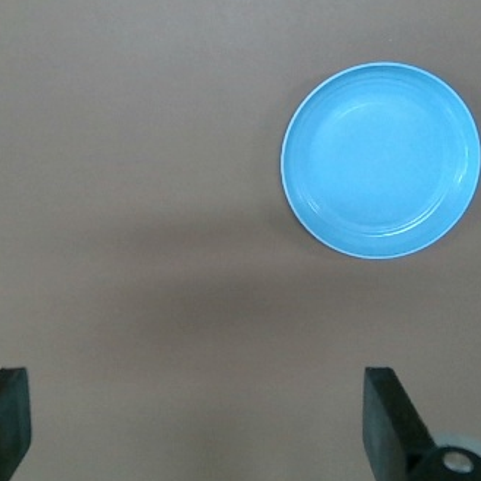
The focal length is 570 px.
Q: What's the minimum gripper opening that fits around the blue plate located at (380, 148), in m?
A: My estimate is 0.196 meters.
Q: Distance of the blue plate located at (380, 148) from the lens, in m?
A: About 0.575 meters from the camera.
